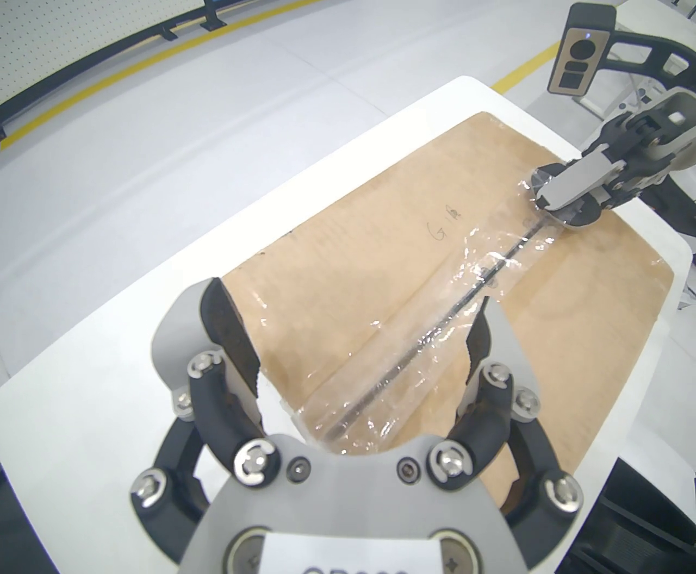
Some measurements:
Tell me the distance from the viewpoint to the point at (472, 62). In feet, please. about 5.6 ft
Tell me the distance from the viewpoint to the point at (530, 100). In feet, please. about 5.3 ft
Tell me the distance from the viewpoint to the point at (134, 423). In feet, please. about 0.9 ft
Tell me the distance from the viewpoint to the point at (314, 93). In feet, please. about 4.8 ft
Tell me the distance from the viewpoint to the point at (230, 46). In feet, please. about 5.2 ft
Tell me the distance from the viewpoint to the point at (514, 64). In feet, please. about 5.8 ft
